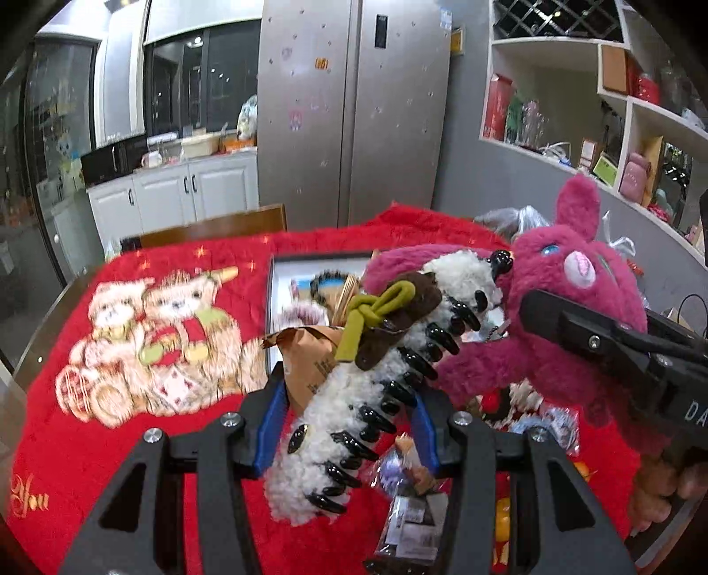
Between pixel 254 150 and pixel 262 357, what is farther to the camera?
pixel 254 150

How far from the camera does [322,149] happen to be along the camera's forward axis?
1.105 m

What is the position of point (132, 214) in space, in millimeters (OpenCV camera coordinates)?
(-1445, -550, 1349)

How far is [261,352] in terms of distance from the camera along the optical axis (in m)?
0.293

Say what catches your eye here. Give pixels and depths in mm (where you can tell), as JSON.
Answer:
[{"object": "brown paper pouch", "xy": [309, 357], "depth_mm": 103}, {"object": "black tray", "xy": [271, 309]}, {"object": "red cloth", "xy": [111, 446]}, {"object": "bead bracelet", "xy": [325, 282]}]

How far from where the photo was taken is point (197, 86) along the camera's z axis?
1.336 meters

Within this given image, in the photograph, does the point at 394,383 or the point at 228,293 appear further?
the point at 228,293

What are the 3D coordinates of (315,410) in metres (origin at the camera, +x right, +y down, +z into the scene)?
(-0.012, 0.042, 0.094)

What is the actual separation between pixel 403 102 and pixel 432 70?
247 millimetres

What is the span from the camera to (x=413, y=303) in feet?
0.306

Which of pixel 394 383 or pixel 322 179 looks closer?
pixel 394 383

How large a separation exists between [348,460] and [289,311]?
0.866ft

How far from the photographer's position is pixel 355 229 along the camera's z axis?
0.565 meters

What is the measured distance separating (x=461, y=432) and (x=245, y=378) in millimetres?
244

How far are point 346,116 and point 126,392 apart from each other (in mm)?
1243

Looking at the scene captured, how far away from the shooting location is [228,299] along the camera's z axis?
36.3cm

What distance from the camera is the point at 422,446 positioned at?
0.257 feet

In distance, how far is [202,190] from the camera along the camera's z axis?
4.684ft
